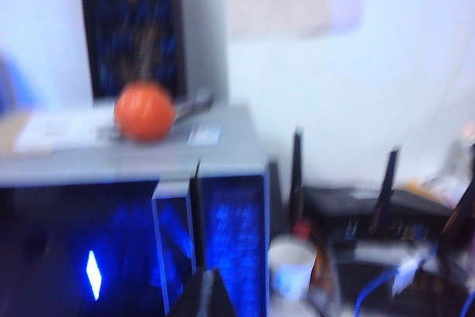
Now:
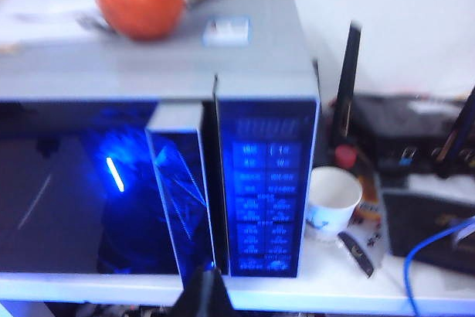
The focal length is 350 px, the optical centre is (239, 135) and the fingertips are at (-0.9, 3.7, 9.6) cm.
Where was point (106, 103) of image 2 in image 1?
[121, 182]
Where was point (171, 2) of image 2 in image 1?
[166, 117]
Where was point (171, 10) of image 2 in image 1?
[165, 122]
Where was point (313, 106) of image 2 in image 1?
[263, 179]
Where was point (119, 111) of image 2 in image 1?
[130, 189]
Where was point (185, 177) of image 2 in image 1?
[178, 233]
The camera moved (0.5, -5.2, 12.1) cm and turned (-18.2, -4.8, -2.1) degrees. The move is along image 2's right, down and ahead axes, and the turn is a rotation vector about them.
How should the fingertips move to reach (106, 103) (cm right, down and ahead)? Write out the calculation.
In image 1: (121, 182)
Lens distortion: small
With the camera's turn undone = (121, 182) rotated by (18.2, 4.8, 2.1) degrees = (152, 66)
Disparity in x = 152 - 106 = 46 px
Pixels from centre = 152 - 239 = -87 px
Depth = (focal length · move right - pixels from centre · move ahead) / disparity = (350 · 0.5 - (-87) · 12.1) / 46 = (175 - (-1052.7)) / 46 = 1227.7 / 46 = 26.7 cm
Right of the camera = (x - centre x) · depth / focal length = (106 - 239) · 26.7 / 350 = -10.1 cm
Down from the camera = (y - centre y) · depth / focal length = (103 - 135) · 26.7 / 350 = -2.4 cm
From the fingertips = (right, down, depth) - fingertips = (-10.1, -2.4, 26.7) - (-0.9, 3.7, 9.6) = (-9.2, -6.1, 17.1) cm
Between the fingers? no
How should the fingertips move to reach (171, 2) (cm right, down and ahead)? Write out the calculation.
In image 1: (166, 117)
Lens distortion: small
With the camera's turn undone = (166, 117) rotated by (18.2, 4.8, 2.1) degrees = (195, -2)
Disparity in x = 195 - 171 = 24 px
Pixels from centre = 195 - 239 = -44 px
Depth = (focal length · move right - pixels from centre · move ahead) / disparity = (350 · 0.5 - (-44) · 12.1) / 24 = (175 - (-532.4)) / 24 = 707.4 / 24 = 29.5 cm
Right of the camera = (x - centre x) · depth / focal length = (171 - 239) · 29.5 / 350 = -5.7 cm
Down from the camera = (y - centre y) · depth / focal length = (2 - 135) · 29.5 / 350 = -11.2 cm
From the fingertips = (right, down, depth) - fingertips = (-5.7, -11.2, 29.5) - (-0.9, 3.7, 9.6) = (-4.8, -14.9, 19.9) cm
Between the fingers? no
